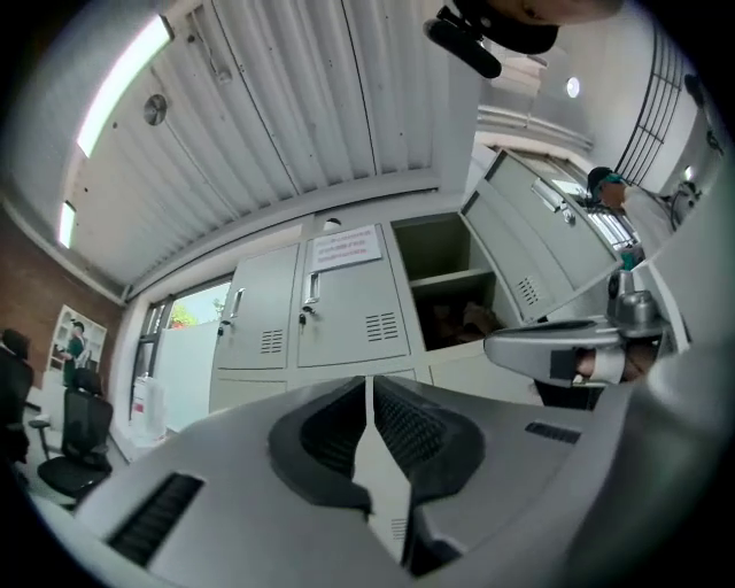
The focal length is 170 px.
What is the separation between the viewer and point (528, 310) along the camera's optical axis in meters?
0.324

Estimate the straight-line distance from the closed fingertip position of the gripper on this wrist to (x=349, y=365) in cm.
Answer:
27.0

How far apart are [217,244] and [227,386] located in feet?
5.904

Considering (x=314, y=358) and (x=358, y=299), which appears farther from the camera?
(x=358, y=299)

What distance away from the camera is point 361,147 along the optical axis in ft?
3.690

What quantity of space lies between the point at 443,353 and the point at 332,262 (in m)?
0.377

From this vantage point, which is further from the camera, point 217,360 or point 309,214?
point 309,214

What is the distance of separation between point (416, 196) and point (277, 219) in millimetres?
1231

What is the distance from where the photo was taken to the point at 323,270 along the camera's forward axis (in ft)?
1.616

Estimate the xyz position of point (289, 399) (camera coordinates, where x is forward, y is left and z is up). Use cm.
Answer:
(7.0, 3.7, -5.0)

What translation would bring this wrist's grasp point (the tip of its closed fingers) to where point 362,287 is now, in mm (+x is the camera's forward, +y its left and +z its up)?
(333, 23, 66)

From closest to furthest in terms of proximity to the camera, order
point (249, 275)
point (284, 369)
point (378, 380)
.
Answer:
point (378, 380), point (284, 369), point (249, 275)

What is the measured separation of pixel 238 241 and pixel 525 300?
2081 millimetres

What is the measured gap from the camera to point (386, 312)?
39.9cm

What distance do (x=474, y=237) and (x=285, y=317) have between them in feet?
1.952

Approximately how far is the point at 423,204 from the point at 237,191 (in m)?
1.642

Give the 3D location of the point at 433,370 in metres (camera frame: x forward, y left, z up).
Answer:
(0.320, -0.131, -0.157)

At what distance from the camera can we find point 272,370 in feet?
1.228

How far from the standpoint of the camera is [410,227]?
56.7 centimetres

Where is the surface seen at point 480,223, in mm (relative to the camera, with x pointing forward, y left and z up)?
(457, -344, 213)

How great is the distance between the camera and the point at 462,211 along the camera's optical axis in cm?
51.3

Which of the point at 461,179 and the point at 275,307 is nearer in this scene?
the point at 275,307

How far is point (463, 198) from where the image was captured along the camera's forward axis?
1.230m

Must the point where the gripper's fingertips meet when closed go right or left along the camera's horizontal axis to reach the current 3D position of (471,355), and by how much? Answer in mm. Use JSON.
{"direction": "right", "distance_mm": 206}

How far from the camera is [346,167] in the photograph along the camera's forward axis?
124.9 centimetres

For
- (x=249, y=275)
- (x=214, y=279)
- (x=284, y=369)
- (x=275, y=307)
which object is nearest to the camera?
(x=284, y=369)

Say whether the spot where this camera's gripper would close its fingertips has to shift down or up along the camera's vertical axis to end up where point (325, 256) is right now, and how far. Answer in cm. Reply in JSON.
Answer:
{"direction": "up", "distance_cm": 16.4}
